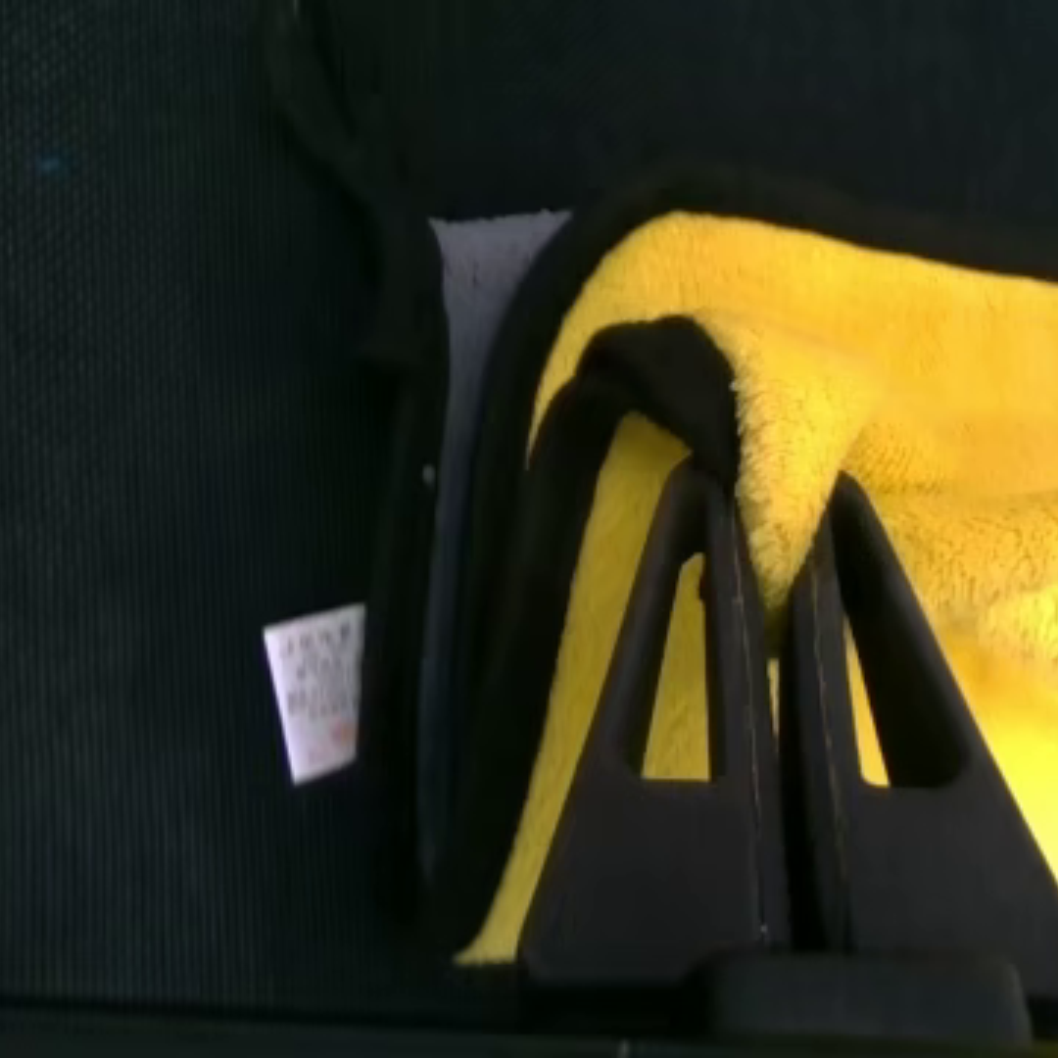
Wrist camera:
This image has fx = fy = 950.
The real-world width of the white label is close to 12 mm.
The physical length of the white label comes to roughly 25 mm.
